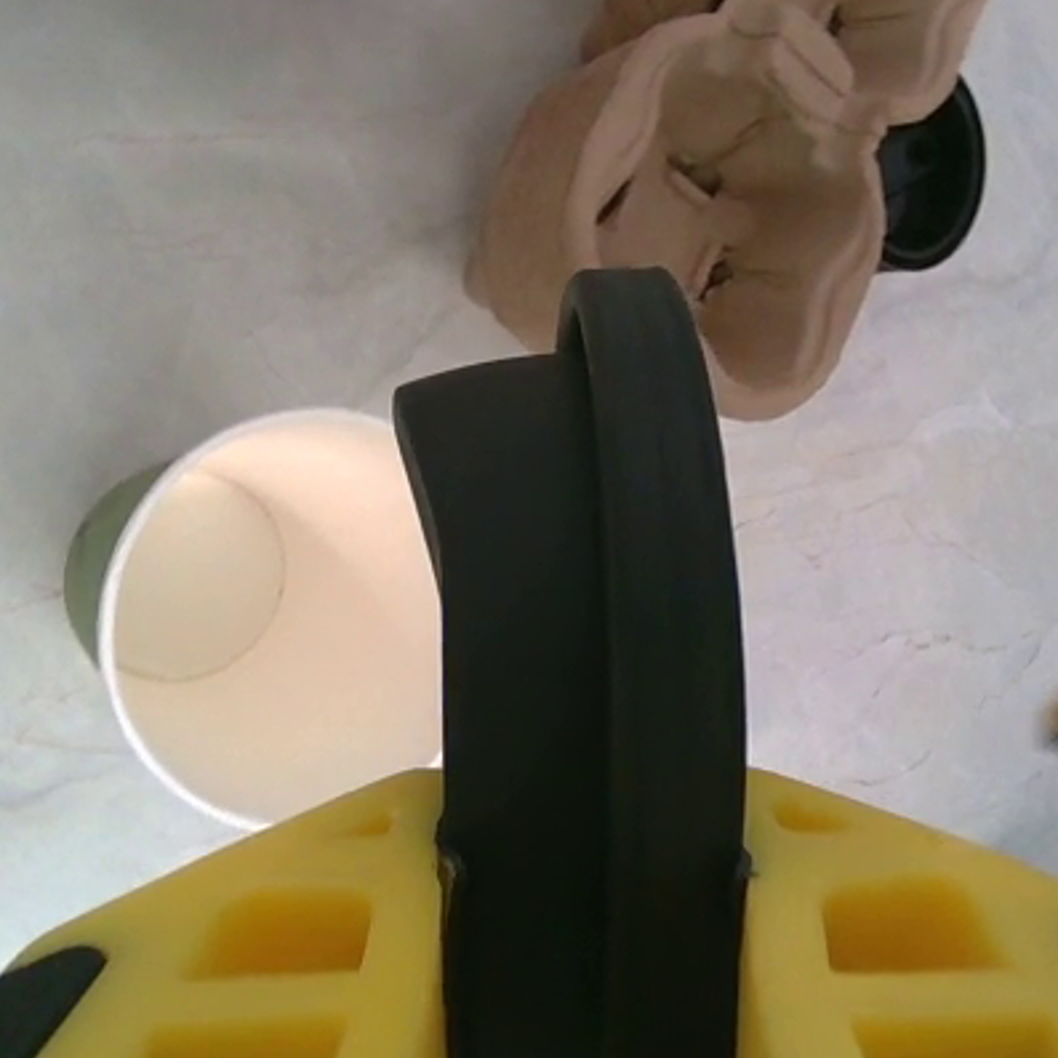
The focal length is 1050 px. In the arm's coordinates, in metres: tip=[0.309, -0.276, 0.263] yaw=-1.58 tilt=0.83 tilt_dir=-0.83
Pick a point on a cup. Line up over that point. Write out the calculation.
Cup: at (251, 590)
Spot straight below the gripper: (585, 828)
Error right in the image ≈ 0.063 m (as if seen from straight overhead; perspective puts the point's pixel left of the landing spot)
Error up in the image ≈ 0.005 m
Image right, in the arm's axes = (cos(yaw), sin(yaw)) = (cos(-1.58), sin(-1.58)) = (-0.009, -1.000)
Image up, in the arm's axes = (-sin(yaw), cos(yaw)) = (1.000, -0.009)
Move = error right × image right + error up × image up = 0.063 × (-0.009, -1.000) + 0.005 × (1.000, -0.009) = (0.004, -0.063) m
Target = tip + move = (0.309, -0.276) + (0.004, -0.063) = (0.313, -0.339) m
Length of the move = √(0.004² + (-0.063)²) = 0.063 m
Lined up before moving (within 0.02 m)? 0.063 ≥ 0.02, so no
